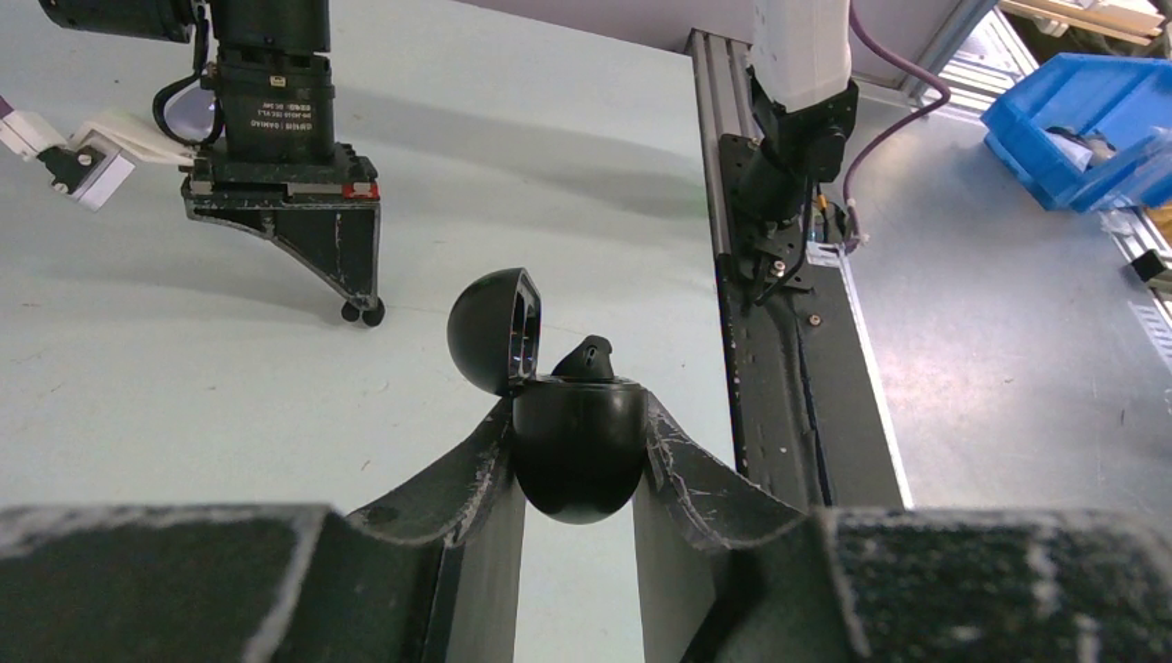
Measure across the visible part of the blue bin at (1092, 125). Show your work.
Actual size: about 18.0 cm
Edge pixels: (1076, 54), (1076, 210)
Size in the image = 210 - 54 = 156 px
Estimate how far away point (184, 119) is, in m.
0.33
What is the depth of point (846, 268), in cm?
55.2
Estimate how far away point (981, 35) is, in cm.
94.7
